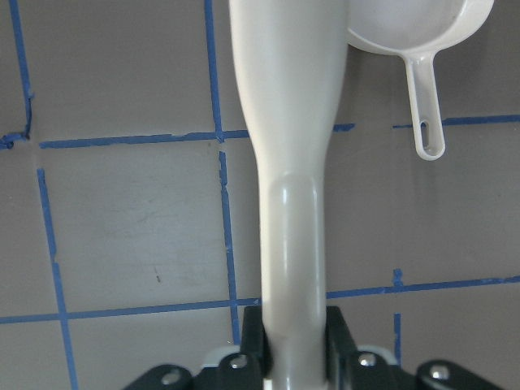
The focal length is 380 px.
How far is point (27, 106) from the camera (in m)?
0.486
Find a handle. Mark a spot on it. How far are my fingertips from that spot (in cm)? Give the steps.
Where the fingertips would meet: pixel (291, 331), depth ≈ 16.0 cm
Handle: pixel (426, 122), depth ≈ 44.4 cm
Forward = object depth - fingertip depth = 44.4 - 16.0 = 28.4 cm
Right of the fingertips ≈ 18.1 cm
Down from the fingertips ≈ -14.5 cm
Total distance = √(forward² + right² + down²) = √(28.4² + 18.1² + (-14.5)²) = 36.7 cm
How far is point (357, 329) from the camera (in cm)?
55.9
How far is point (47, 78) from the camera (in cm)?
48.2
